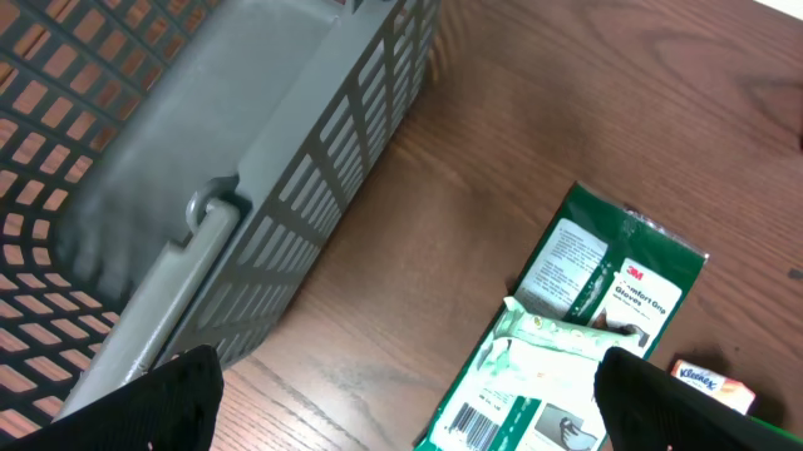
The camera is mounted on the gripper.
lateral correction for the grey basket at <177, 194> = left
the green-and-white pack at <606, 279> separation from fingertips = 341 millimeters
the grey basket at <177, 194> ahead of fingertips along the gripper's pointing direction = 298 millimeters
